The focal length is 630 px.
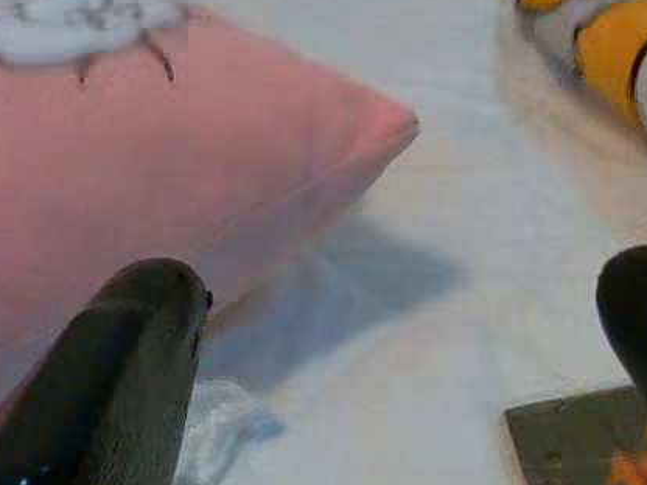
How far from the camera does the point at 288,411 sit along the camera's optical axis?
0.238 metres

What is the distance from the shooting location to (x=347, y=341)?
0.259 metres

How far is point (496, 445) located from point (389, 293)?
3.25 inches

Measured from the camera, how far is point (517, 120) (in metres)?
0.363

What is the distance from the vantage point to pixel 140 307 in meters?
0.079

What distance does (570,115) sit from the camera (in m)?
0.360

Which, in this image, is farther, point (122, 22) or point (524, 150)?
point (524, 150)

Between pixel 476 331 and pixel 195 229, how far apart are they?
0.125 m

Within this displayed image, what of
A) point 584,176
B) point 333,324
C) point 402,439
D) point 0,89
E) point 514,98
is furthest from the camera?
point 514,98

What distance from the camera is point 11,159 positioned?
0.178 metres

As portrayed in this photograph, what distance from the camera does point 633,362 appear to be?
9.2 cm

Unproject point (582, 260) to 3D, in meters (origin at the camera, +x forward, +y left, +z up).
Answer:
(0.276, -0.115, -0.008)

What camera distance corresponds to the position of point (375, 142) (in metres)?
0.215

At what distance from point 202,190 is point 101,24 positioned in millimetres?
73

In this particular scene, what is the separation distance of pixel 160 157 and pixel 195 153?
10 millimetres

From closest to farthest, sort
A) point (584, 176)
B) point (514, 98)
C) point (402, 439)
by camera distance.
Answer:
1. point (402, 439)
2. point (584, 176)
3. point (514, 98)

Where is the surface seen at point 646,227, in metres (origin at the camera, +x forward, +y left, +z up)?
(0.286, -0.150, 0.007)

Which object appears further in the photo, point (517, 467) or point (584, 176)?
point (584, 176)

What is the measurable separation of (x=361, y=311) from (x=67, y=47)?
0.148 meters

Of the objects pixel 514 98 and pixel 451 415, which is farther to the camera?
pixel 514 98

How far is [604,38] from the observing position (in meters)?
0.329

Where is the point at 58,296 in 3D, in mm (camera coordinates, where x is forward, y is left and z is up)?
(178, 72, -15)

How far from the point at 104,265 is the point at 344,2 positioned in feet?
1.276
